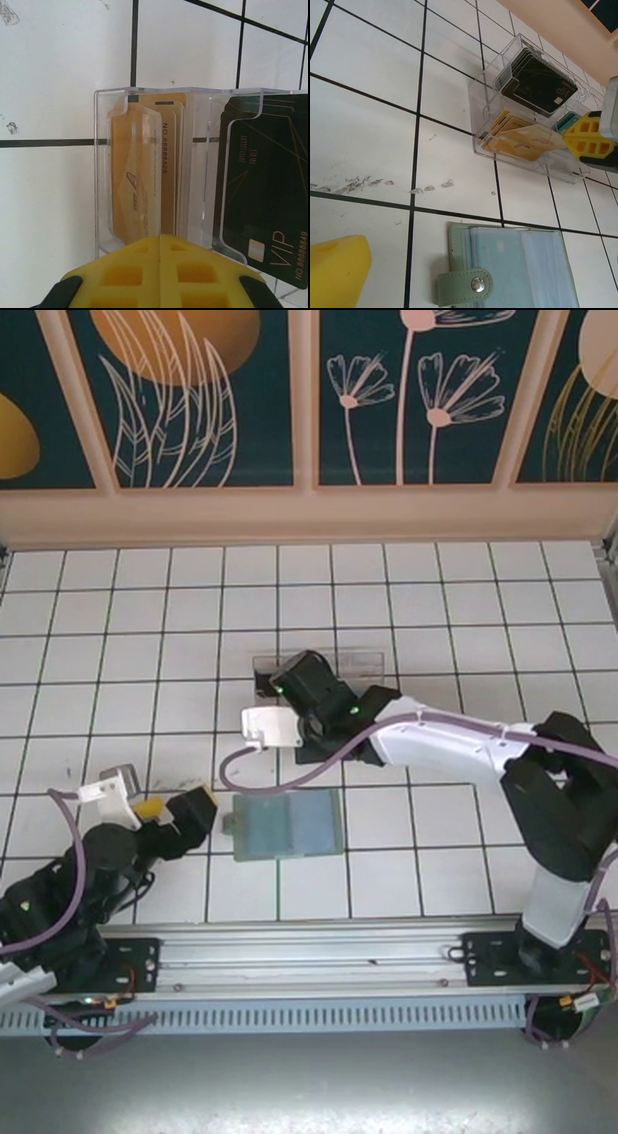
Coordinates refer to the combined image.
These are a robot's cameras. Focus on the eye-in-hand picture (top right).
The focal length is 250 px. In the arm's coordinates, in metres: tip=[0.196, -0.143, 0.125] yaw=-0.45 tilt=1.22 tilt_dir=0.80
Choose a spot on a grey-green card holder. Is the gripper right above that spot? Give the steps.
Grey-green card holder: pixel (505, 266)
Going straight down, the gripper lands at: (378, 289)
Error right in the picture ≈ 0.105 m
Error up in the picture ≈ 0.029 m
Picture right, in the arm's axes = (cos(yaw), sin(yaw)) = (cos(-0.45), sin(-0.45)) = (0.900, -0.435)
Picture up, in the arm's axes = (-sin(yaw), cos(yaw)) = (0.435, 0.900)
Move = error right × picture right + error up × picture up = 0.105 × (0.900, -0.435) + 0.029 × (0.435, 0.900) = (0.107, -0.020) m
New position = tip + move = (0.196, -0.143) + (0.107, -0.020) = (0.303, -0.163) m
Length of the move = √(0.107² + (-0.020)²) = 0.109 m
Lined up (within 0.02 m)? 0.109 ≥ 0.02, so no
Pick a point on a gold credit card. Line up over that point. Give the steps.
Gold credit card: pixel (527, 140)
Going straight down, the gripper lands at: (378, 289)
Error right in the picture ≈ 0.121 m
Error up in the picture ≈ 0.168 m
Picture right, in the arm's axes = (cos(yaw), sin(yaw)) = (cos(-0.45), sin(-0.45)) = (0.900, -0.435)
Picture up, in the arm's axes = (-sin(yaw), cos(yaw)) = (0.435, 0.900)
Move = error right × picture right + error up × picture up = 0.121 × (0.900, -0.435) + 0.168 × (0.435, 0.900) = (0.182, 0.099) m
New position = tip + move = (0.196, -0.143) + (0.182, 0.099) = (0.378, -0.044) m
Length of the move = √(0.182² + 0.099²) = 0.207 m
Lined up already (within 0.02 m)? 0.207 ≥ 0.02, so no
